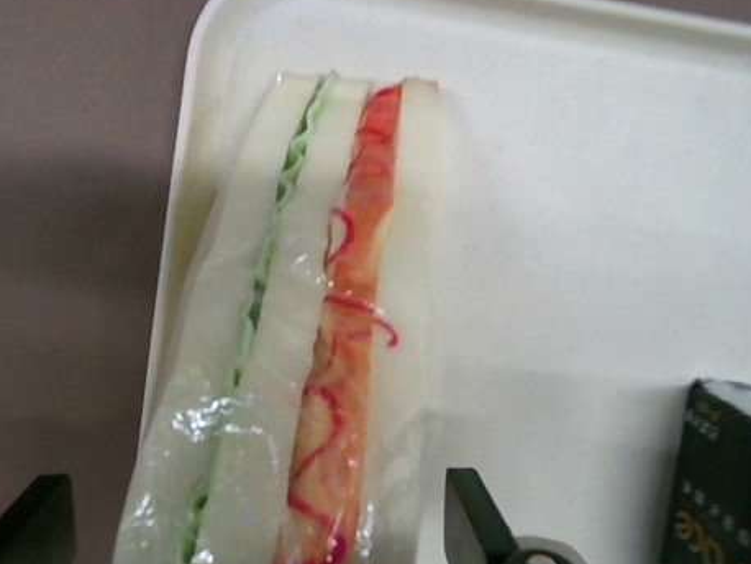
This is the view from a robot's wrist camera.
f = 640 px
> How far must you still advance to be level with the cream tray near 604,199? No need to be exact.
roughly 4 cm
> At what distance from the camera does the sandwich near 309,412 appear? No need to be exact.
roughly 12 cm
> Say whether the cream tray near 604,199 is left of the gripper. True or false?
false
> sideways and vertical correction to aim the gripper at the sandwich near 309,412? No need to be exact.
1 cm right, 3 cm up
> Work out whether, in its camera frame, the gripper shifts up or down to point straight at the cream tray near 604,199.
up
